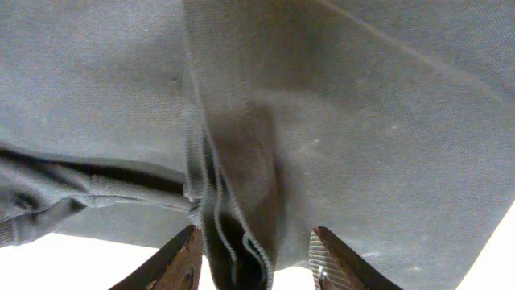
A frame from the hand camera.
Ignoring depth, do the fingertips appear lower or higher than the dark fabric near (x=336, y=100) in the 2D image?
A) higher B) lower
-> B)
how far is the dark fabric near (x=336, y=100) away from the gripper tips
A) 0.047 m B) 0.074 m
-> B)
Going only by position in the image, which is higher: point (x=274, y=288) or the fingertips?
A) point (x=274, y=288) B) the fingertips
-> B)
